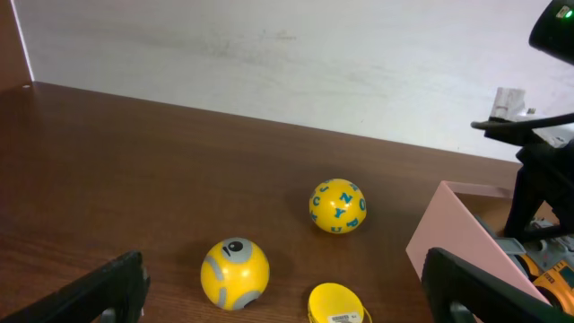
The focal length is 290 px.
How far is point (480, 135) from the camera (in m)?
0.61
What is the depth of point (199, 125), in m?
0.55
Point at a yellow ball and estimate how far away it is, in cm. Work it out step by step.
Location: (236, 264)
Opposite edges: (205, 292), (263, 254)
Apparent span = √((263 - 205)² + (292 - 254)²) = 69 px
Physical span ≈ 5.5 cm
Depth = focal length · physical span / apparent span = 290 · 5.5 / 69 = 23.1 cm
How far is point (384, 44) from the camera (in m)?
0.54
